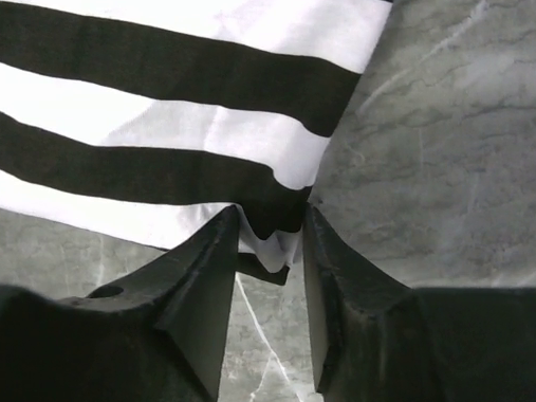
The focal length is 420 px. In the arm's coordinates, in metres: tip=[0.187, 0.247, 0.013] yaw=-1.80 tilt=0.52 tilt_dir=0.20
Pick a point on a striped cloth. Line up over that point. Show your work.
Striped cloth: pixel (150, 72)
Going straight down, the gripper lands at: (269, 217)
Error right in the image: about -0.036 m
Error up in the image: about 0.051 m
Image right, in the arm's axes = (cos(yaw), sin(yaw)) = (cos(-1.80), sin(-1.80)) = (-0.227, -0.974)
Image up, in the arm's axes = (-sin(yaw), cos(yaw)) = (0.974, -0.227)
Move = error right * image right + error up * image up = -0.036 * (-0.227, -0.974) + 0.051 * (0.974, -0.227) = (0.058, 0.023) m
New position = tip + move = (0.187, 0.247) + (0.058, 0.023) = (0.245, 0.270) m
Length of the move = sqrt(0.058^2 + 0.023^2) = 0.062 m
Lined up to begin with (within 0.02 m)? 0.062 >= 0.02, so no
